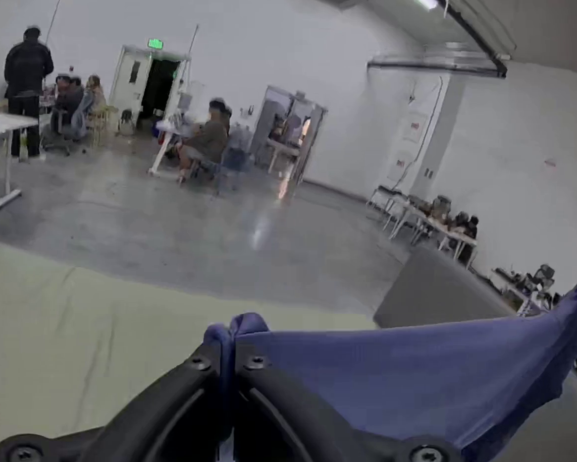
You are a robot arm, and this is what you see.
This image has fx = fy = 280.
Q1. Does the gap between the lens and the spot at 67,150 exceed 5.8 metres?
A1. No

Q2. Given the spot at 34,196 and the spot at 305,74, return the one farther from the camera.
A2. spot at 305,74

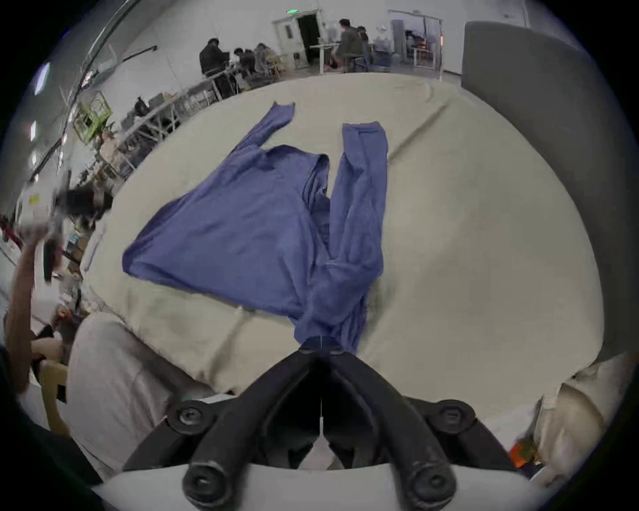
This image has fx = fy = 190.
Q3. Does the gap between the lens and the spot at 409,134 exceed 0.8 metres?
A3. No

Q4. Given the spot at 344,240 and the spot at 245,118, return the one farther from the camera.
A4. spot at 245,118

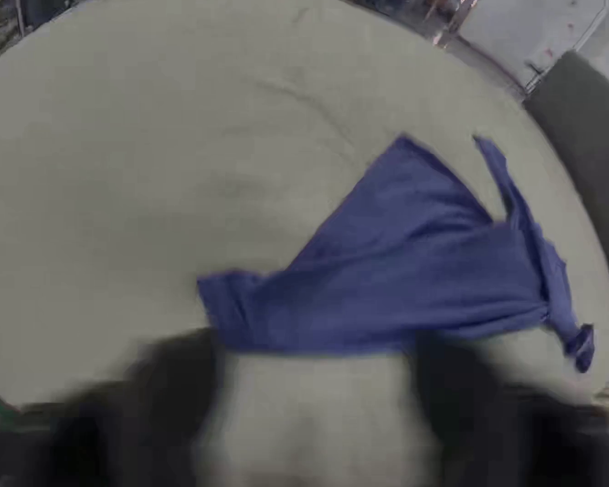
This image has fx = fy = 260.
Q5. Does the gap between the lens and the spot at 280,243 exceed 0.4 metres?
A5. No

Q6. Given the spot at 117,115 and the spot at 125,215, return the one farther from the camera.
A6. spot at 117,115

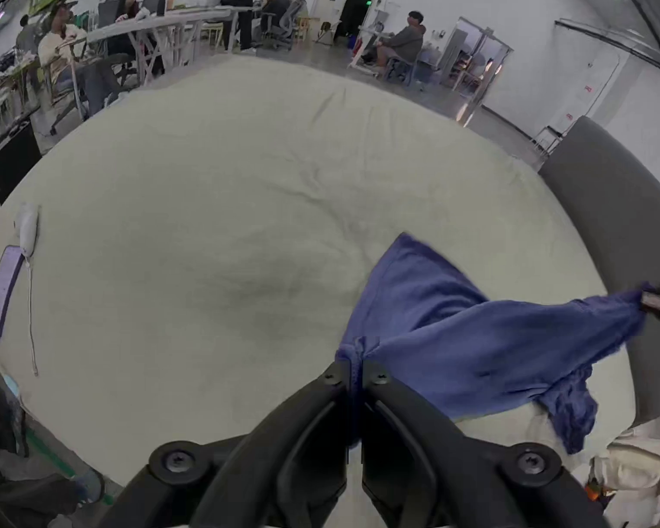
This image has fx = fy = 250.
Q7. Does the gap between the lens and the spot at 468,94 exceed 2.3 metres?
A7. Yes

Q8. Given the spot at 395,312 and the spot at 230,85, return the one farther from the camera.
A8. spot at 230,85

